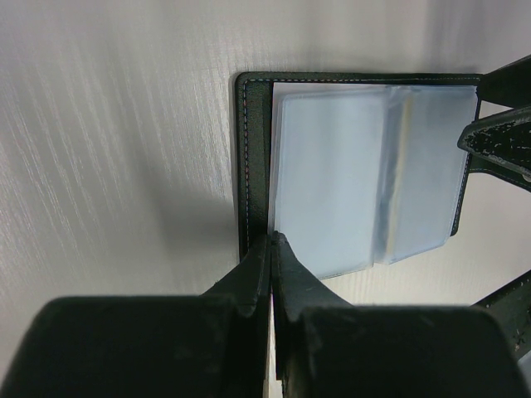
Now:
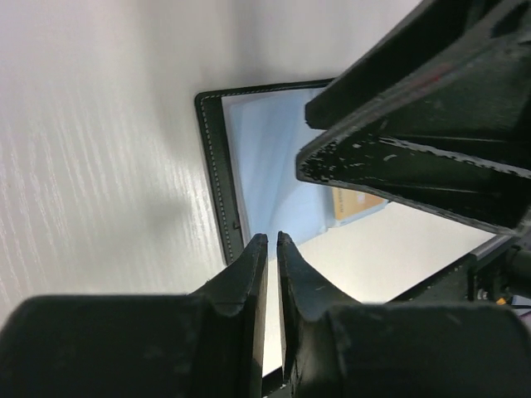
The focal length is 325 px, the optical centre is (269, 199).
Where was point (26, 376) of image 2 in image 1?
on the gripper
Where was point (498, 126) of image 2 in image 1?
out of view
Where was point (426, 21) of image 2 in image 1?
moved
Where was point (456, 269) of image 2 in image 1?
[522, 283]
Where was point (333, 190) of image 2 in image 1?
[392, 218]
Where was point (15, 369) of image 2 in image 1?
on the gripper
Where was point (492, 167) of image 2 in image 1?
out of view
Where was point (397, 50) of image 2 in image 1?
out of view
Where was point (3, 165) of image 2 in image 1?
out of view
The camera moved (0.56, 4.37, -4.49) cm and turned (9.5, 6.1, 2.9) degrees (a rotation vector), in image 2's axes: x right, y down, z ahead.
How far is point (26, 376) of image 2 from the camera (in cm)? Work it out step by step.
In image 1: it moves with the camera, so can't triangulate
Estimated depth ≈ 3.0 cm
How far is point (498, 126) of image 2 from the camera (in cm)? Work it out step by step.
In image 1: out of view, so can't triangulate
Estimated depth ≈ 9.9 cm
